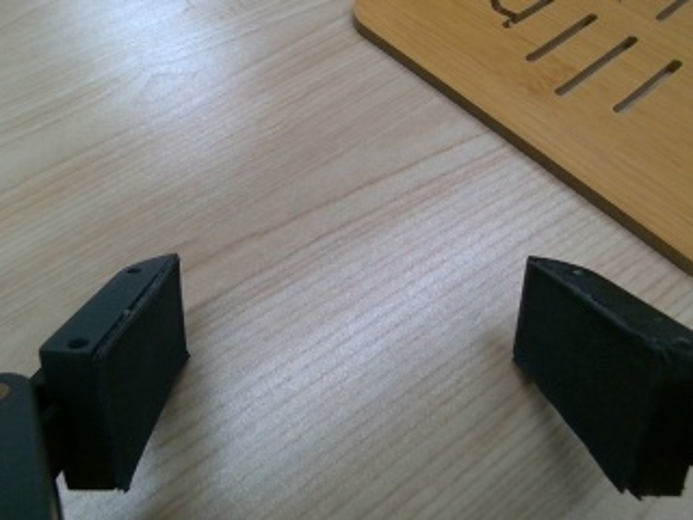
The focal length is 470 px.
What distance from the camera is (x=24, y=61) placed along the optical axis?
0.142 metres

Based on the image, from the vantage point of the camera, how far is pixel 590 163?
0.427ft

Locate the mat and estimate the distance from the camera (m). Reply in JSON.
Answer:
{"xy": [631, 131], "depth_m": 0.137}

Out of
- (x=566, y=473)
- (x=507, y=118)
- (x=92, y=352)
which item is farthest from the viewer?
(x=507, y=118)

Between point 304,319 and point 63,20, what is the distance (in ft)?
0.449

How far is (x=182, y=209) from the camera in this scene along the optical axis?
11.8cm

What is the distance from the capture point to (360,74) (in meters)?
0.146

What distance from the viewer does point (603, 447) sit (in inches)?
2.88

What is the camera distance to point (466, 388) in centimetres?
10.1

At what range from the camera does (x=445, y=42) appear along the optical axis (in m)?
0.152

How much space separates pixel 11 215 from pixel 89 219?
2.1 centimetres

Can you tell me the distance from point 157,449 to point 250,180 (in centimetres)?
6.9

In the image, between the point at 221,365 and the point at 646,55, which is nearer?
the point at 221,365

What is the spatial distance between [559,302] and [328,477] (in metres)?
0.053

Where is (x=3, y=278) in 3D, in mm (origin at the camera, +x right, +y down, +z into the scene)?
(-82, 4, 106)

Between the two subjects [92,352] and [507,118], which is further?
[507,118]

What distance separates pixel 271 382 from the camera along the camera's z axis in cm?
9.9

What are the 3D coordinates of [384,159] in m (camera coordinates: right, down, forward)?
(0.010, -0.028, 0.130)
